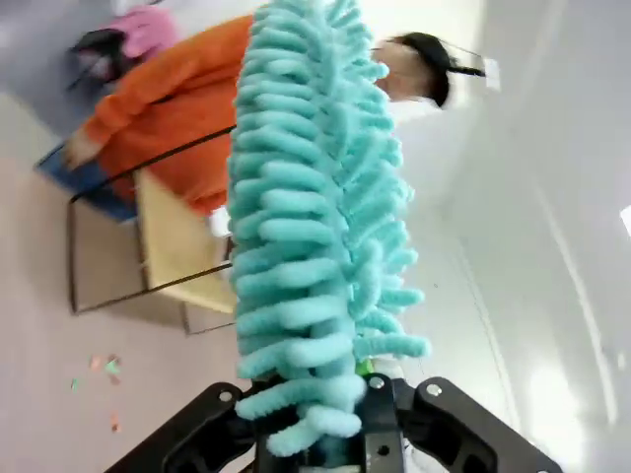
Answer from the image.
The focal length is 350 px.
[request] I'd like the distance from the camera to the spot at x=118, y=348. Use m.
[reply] 0.54
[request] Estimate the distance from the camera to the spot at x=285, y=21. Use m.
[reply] 0.12
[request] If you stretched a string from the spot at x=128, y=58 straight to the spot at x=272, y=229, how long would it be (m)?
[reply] 2.27
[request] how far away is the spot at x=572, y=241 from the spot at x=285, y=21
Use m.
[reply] 2.50
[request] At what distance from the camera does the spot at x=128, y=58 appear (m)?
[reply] 1.68
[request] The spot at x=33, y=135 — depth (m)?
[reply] 1.36
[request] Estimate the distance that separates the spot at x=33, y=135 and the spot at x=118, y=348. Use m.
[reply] 1.65
